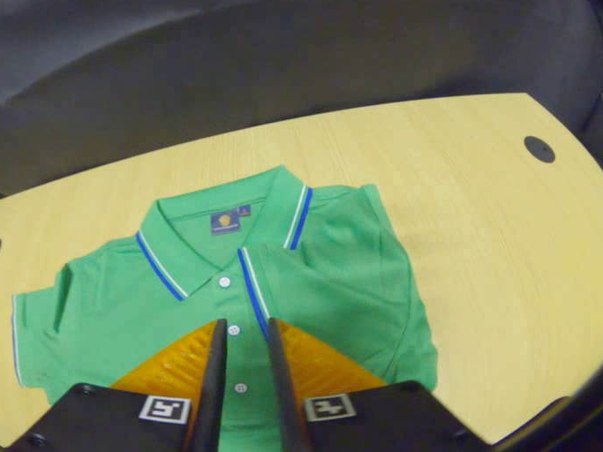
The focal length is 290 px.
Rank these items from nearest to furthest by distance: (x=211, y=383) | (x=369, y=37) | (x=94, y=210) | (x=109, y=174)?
(x=211, y=383) < (x=369, y=37) < (x=94, y=210) < (x=109, y=174)

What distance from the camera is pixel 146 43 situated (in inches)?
7.94

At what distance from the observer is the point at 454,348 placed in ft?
0.587

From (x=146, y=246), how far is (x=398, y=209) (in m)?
0.241

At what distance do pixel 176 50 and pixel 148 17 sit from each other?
56 mm

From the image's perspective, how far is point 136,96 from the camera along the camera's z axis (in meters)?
0.258

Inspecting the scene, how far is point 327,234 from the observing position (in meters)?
0.232

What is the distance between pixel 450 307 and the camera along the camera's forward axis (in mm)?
199

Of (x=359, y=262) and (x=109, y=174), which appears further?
(x=109, y=174)

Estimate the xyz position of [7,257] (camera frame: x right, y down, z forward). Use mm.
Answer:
(-424, 72, 244)

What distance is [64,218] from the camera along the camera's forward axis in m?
0.281

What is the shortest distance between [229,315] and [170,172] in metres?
0.215

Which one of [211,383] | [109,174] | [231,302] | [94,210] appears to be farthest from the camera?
[109,174]

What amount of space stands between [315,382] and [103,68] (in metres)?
0.361

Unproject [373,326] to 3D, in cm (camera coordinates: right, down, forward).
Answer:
(5.3, 8.0, 18.5)

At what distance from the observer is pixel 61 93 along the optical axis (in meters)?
0.209

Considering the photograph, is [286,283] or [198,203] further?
[198,203]

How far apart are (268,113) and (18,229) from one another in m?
0.441

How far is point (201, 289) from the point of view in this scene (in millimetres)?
217

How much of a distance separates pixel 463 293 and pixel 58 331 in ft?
1.248

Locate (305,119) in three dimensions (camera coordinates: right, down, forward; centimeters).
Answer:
(1.0, -15.6, 34.8)

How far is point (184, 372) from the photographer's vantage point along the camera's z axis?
88 mm
